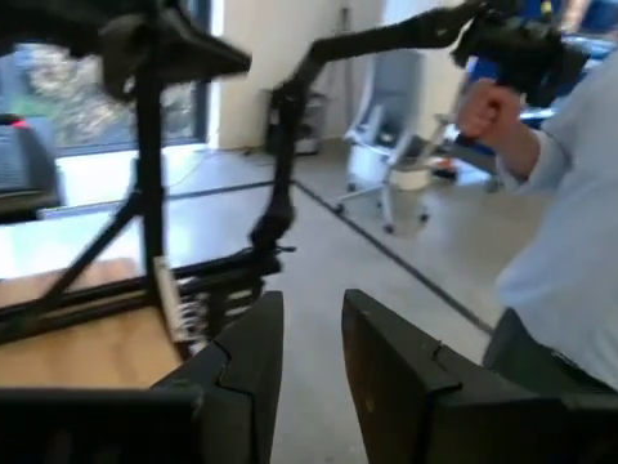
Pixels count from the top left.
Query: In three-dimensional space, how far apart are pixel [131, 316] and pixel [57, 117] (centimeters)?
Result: ~234.8 cm.
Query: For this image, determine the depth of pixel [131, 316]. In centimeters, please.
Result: ~76.4 cm.
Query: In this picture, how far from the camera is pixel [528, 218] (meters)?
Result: ~3.229 m.
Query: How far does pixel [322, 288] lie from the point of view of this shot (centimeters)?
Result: ~216.3 cm.
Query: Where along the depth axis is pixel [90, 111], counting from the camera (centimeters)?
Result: ~261.4 cm.
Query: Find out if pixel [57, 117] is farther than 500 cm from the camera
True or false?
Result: False.
